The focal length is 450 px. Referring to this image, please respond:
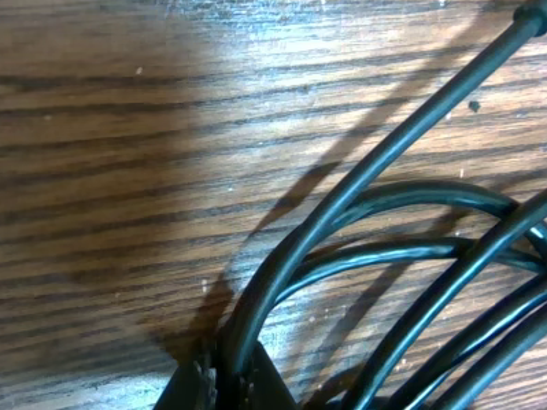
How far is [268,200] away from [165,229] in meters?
0.021

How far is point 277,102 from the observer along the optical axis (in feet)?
0.271

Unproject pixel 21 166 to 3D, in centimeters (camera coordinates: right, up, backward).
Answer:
(-4.3, 0.7, -7.2)

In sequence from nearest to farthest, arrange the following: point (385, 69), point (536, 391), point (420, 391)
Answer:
point (385, 69)
point (420, 391)
point (536, 391)

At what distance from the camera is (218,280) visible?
0.297 ft

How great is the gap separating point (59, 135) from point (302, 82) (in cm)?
4.4

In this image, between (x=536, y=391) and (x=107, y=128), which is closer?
(x=107, y=128)

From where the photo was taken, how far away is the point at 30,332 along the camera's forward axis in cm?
8.2

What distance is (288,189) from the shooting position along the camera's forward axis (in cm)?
8.9

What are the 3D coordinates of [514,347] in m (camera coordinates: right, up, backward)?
(0.057, -0.034, -0.110)

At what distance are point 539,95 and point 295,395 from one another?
8.7 cm

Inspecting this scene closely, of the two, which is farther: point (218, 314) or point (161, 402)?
point (218, 314)

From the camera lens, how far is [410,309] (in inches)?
4.14

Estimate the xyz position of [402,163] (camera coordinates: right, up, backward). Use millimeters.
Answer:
(26, 9, -95)

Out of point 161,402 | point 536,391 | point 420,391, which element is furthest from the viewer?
point 536,391

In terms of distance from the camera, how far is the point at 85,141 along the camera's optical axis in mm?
74

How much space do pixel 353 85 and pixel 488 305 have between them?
70 millimetres

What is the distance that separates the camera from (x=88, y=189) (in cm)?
7.7

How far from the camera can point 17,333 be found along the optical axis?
0.081 meters

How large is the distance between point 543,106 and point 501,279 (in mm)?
43

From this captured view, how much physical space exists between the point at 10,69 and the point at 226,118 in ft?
0.120

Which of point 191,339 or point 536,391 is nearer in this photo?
point 191,339

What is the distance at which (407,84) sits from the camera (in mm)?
90
